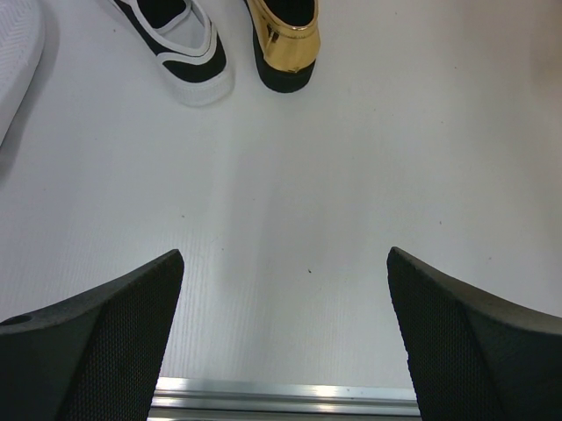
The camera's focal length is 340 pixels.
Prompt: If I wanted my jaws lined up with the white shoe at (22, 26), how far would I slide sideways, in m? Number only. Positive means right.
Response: -0.278

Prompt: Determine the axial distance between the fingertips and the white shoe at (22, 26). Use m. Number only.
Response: 0.302

